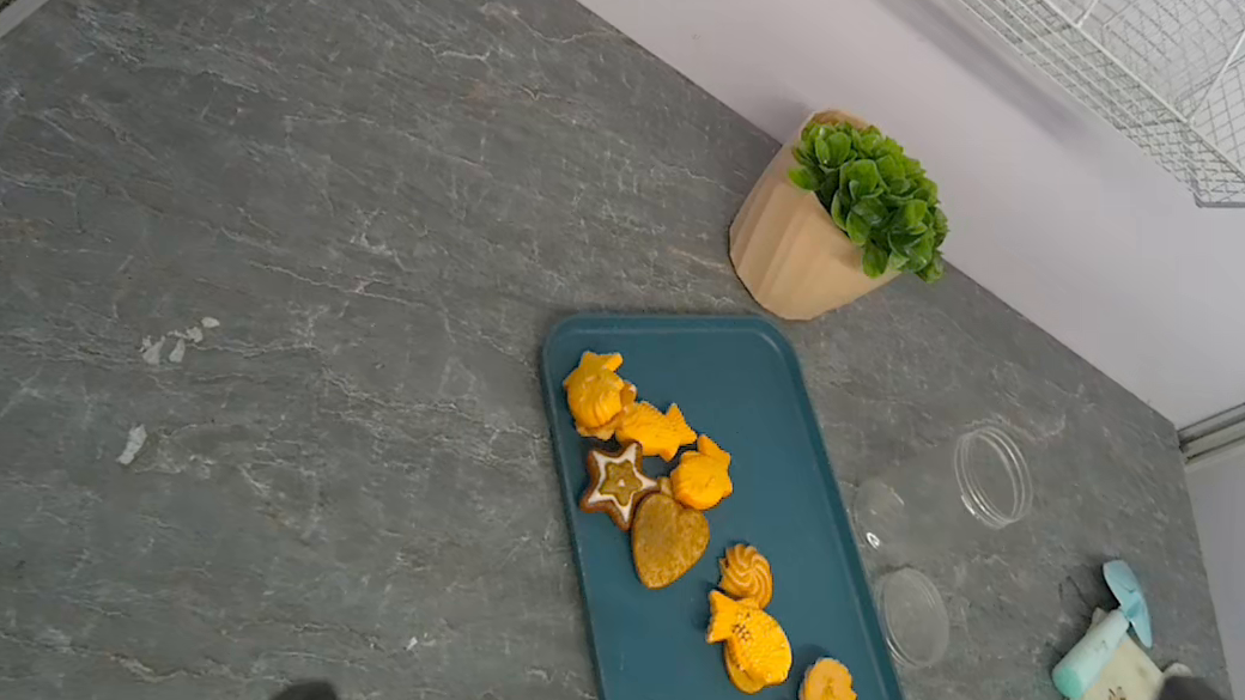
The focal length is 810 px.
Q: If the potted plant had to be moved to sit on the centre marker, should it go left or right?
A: left
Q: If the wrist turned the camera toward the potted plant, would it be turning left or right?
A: right
